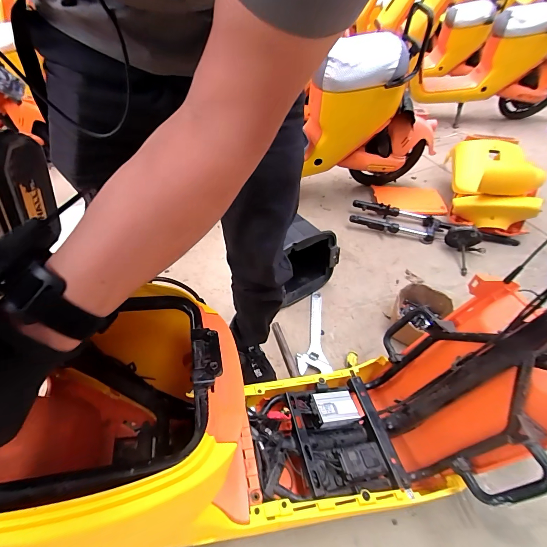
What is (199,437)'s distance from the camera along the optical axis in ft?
0.94

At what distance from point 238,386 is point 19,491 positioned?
0.711 feet

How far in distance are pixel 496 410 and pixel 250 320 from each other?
0.49 m

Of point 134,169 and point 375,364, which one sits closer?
point 134,169

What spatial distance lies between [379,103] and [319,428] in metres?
1.26

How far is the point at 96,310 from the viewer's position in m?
0.21

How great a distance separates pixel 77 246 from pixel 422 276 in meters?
1.23

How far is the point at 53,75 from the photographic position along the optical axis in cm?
38.3

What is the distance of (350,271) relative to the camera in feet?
4.11

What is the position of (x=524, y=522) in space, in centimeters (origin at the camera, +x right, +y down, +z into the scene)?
(52.2, 52.1, 67.3)

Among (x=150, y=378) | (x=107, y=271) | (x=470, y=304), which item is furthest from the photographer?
(x=470, y=304)

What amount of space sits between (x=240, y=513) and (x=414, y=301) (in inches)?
33.23

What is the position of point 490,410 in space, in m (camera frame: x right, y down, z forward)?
(0.388, 0.247, 0.573)

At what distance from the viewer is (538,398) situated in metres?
0.58

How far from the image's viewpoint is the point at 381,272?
125.9 centimetres

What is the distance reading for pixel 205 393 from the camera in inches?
12.60

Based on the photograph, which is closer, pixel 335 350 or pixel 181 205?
pixel 181 205

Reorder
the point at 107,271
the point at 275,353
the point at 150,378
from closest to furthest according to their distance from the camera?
the point at 107,271
the point at 150,378
the point at 275,353

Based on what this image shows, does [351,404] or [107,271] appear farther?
[351,404]

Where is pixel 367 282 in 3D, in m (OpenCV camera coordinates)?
(0.368, 0.033, 1.221)

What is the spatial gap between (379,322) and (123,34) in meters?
0.98

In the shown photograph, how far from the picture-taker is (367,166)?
1548mm

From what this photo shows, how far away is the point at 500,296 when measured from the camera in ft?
2.20
